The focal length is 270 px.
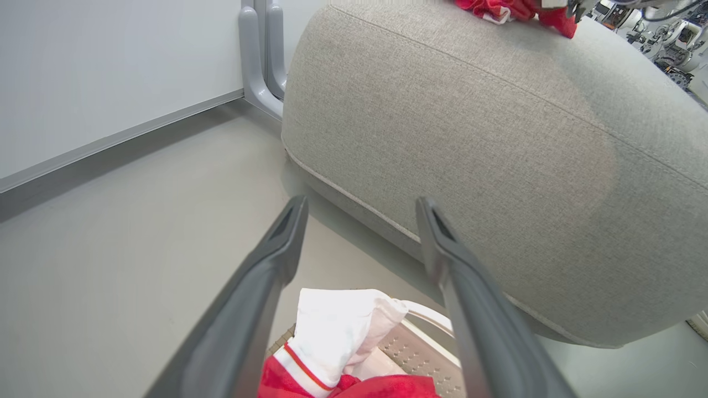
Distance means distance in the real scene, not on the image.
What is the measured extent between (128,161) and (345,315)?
0.44m

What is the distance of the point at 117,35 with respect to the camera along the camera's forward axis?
1.155 feet

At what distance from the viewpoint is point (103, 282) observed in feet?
0.98

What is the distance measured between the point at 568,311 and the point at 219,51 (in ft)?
2.13

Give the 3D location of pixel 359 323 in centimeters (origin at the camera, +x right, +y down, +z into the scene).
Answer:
(0.4, 10.1, 20.9)

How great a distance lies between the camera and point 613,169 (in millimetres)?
226

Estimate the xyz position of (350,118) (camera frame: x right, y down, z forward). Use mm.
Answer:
(-5, -86, 315)

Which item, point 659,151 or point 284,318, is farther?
point 284,318

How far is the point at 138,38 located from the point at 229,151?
21.3 cm

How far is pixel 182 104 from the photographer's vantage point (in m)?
0.49

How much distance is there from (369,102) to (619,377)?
53.1cm

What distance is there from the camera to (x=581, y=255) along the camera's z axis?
25.3 centimetres

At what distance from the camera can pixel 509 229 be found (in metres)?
0.28

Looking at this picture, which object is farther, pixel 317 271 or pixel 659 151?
pixel 317 271

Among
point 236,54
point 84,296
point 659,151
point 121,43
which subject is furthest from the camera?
point 236,54

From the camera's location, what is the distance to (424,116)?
0.27 meters

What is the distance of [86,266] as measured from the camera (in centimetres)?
30.2

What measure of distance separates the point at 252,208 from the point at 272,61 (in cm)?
34.5

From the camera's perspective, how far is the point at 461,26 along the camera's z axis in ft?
0.94

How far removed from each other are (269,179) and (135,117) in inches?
9.47

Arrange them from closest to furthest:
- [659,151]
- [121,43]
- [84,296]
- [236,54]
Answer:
[659,151], [84,296], [121,43], [236,54]

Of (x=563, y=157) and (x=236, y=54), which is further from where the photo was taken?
(x=236, y=54)

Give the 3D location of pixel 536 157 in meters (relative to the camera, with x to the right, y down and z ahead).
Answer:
(0.167, -0.032, 0.247)
